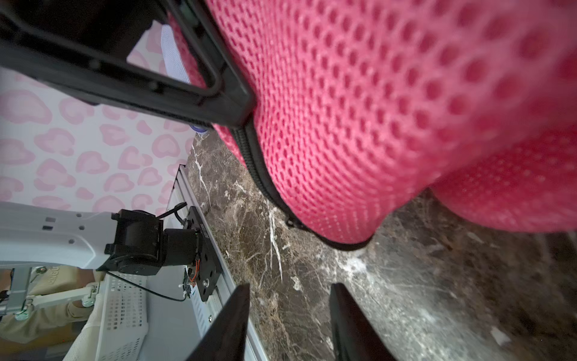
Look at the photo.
<question>What is the distance between the spot at pixel (266, 241) and the spot at pixel (75, 155), measured point to point?
A: 13.3 centimetres
B: 6.5 centimetres
C: 27.4 centimetres
D: 56.3 centimetres</question>
<answer>D: 56.3 centimetres</answer>
<question>Taking depth into account, what's the distance between the spot at pixel (131, 326) and the spot at pixel (212, 50)?
A: 154.8 centimetres
B: 73.6 centimetres</question>
<answer>B: 73.6 centimetres</answer>
<question>From the camera's point of view, is the spot at pixel (75, 155) more than 30 centimetres away?
A: No
B: Yes</question>
<answer>B: Yes</answer>
